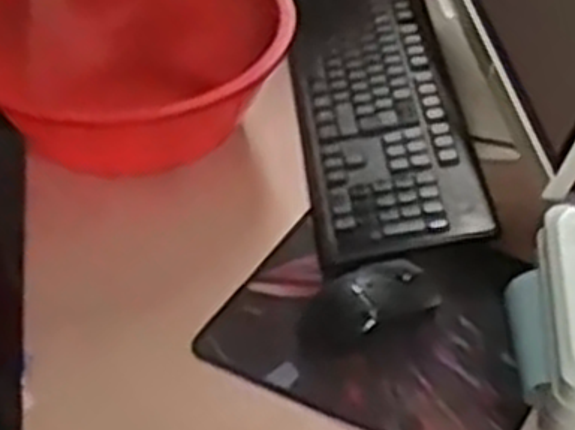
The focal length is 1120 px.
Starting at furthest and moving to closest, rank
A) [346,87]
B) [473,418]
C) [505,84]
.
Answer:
[346,87] → [505,84] → [473,418]

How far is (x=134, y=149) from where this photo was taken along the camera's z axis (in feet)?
3.345

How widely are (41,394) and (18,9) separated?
50.3cm

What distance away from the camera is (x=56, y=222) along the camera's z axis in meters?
0.999

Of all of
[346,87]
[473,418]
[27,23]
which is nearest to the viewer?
[473,418]

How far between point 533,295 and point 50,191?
45.9 cm

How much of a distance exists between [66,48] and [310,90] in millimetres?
286

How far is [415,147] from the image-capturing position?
100.4cm

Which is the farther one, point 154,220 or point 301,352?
point 154,220

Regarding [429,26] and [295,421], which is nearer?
[295,421]

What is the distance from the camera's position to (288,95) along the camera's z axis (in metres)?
1.097

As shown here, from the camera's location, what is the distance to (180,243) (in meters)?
0.987

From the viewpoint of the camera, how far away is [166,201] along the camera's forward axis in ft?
3.334

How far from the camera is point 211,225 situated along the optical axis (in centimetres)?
99.8

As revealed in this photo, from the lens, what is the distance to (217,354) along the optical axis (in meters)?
0.870

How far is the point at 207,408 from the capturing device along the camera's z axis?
0.835 m

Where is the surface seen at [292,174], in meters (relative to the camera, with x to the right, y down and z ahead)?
(0.005, -0.037, 1.015)

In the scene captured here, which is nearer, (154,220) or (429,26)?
(154,220)

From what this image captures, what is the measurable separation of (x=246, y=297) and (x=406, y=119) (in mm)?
247

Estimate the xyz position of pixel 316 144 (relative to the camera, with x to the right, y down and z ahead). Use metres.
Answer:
(0.027, -0.065, 1.031)

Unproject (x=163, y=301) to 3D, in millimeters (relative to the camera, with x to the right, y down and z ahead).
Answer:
(-102, 72, 935)

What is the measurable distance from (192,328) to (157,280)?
8.3 cm

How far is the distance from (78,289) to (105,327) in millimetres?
52
